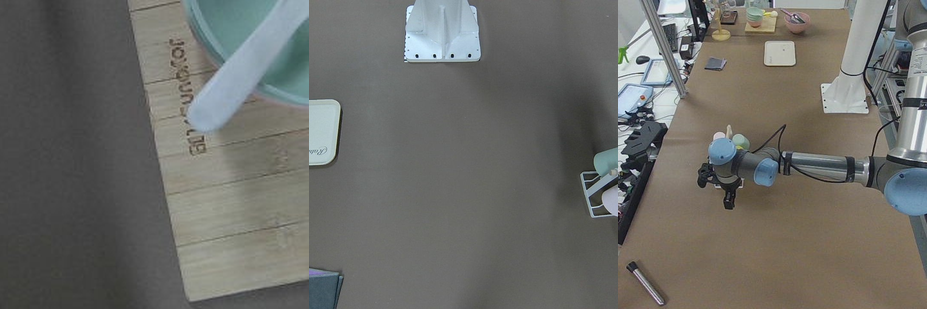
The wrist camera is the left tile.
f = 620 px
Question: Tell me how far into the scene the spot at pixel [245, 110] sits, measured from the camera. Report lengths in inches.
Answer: about 14 inches

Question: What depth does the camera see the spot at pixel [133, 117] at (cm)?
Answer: about 38 centimeters

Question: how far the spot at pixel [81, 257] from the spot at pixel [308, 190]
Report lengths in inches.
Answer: about 6 inches

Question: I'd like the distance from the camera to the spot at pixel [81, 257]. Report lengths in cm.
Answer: about 38 centimeters

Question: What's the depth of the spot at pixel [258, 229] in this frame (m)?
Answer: about 0.37 meters

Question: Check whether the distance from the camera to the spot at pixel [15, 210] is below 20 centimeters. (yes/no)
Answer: no

